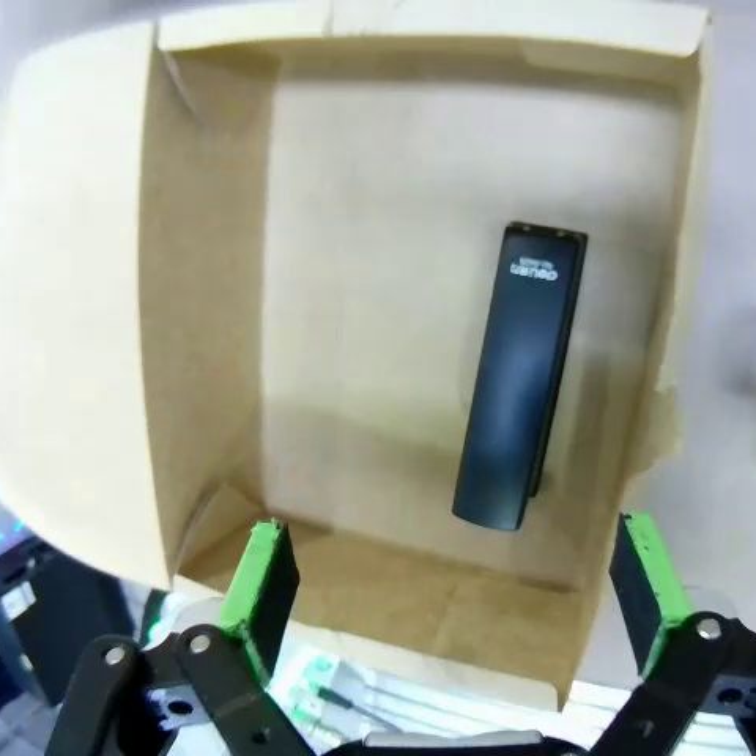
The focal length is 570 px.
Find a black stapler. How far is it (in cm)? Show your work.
Pixel: (520, 380)
Edges: (491, 528), (547, 227)
Apparent size = √((547 - 491)² + (528 - 227)²) = 306 px
Real size ≈ 11.9 cm
Distance from the camera = focal length × real size / apparent size = 570 × 11.9 / 306 = 22.2 cm
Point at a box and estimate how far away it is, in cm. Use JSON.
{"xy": [210, 396], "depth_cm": 24.8}
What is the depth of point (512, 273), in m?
0.20
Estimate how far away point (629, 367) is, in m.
0.23
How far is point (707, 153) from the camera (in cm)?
13.2
